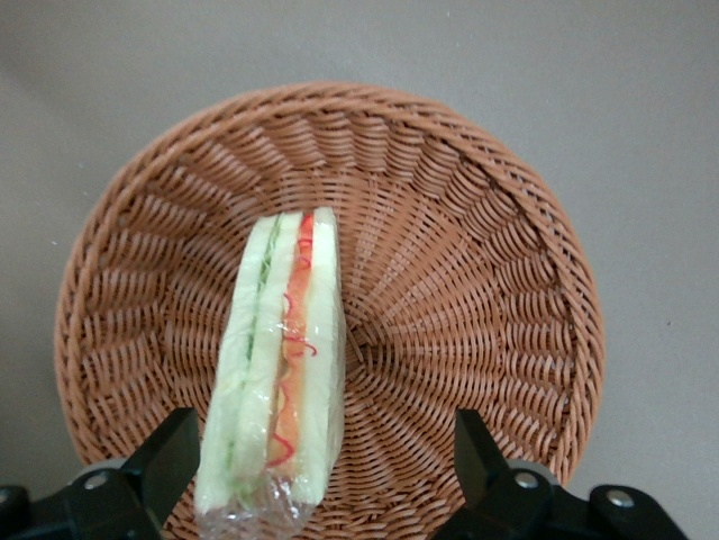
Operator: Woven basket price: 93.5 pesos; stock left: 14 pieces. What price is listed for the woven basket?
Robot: 93.5 pesos
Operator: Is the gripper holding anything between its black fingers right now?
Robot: No, the fingers are open and nothing is gripped between them.
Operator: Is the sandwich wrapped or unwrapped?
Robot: Wrapped in clear plastic
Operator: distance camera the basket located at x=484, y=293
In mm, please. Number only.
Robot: 268
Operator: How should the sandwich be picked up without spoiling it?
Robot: Grip it gently by its sides so the soft bread and filling don't get squashed.
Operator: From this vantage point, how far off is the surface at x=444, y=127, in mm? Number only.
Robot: 215
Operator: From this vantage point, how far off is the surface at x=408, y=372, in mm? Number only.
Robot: 272
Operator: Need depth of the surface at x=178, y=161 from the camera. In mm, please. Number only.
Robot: 224
